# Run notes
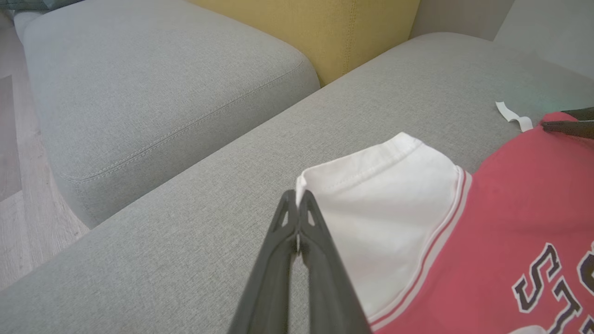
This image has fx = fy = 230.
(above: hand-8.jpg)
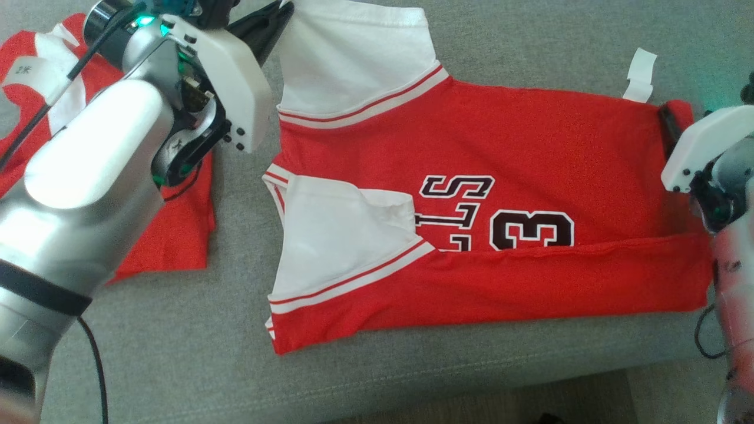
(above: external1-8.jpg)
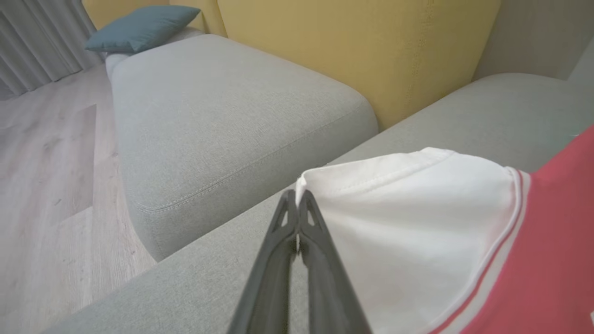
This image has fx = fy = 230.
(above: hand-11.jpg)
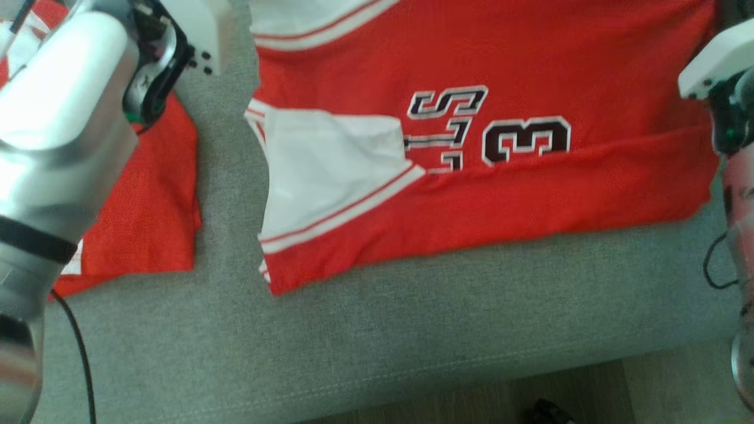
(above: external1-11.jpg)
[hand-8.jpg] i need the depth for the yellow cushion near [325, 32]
Close to 513 mm.
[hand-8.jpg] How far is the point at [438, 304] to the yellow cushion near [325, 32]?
Approximately 552 mm.
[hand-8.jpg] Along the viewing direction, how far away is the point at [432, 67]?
Maybe 392 mm.
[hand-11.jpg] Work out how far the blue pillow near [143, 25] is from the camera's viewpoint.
Close to 1097 mm.
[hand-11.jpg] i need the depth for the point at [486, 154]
It's about 286 mm away.
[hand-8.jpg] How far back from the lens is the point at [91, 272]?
Maybe 209 mm.
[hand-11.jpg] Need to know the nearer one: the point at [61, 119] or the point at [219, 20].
The point at [219, 20] sits closer.
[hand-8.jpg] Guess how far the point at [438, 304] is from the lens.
Its depth is about 164 mm.
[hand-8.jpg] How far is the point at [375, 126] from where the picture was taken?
Close to 294 mm.
